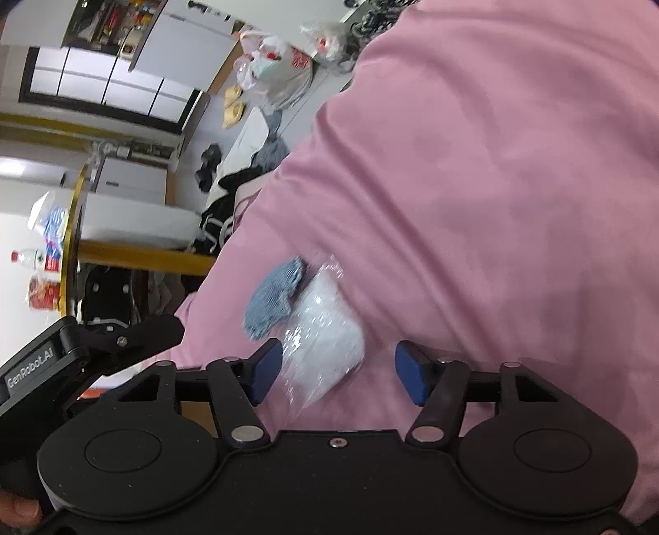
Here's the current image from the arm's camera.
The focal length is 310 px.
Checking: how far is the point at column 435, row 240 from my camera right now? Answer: 12.7 centimetres or so.
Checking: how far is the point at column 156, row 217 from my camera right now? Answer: 146.1 centimetres or so.
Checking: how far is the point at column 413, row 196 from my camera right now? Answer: 13.7 centimetres or so.
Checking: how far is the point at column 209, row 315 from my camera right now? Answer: 31.3 centimetres or so.
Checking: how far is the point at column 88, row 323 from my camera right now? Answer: 98.7 centimetres or so.
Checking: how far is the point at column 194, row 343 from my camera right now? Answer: 34.2 centimetres or so.
